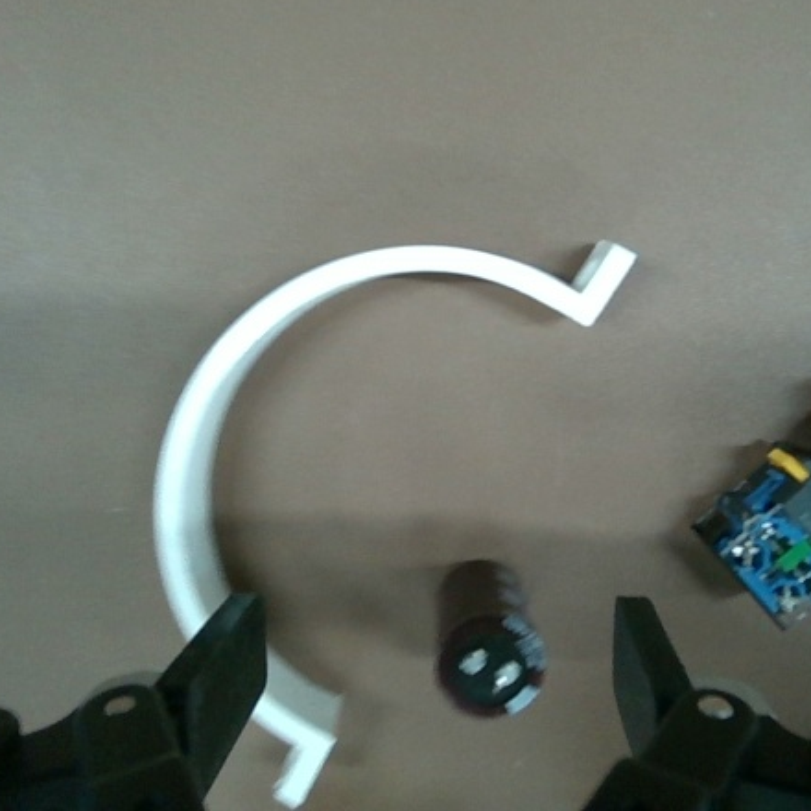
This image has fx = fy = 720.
(1) Using pixel coordinates with the origin at the top-left corner, does the capacitor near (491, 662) have a larger x value than the white arc clamp?
Solution: yes
(2) Suppose the capacitor stays put and the white arc clamp gets nudged away from it. Seen from the camera, does the white arc clamp slide right or left?
Solution: left
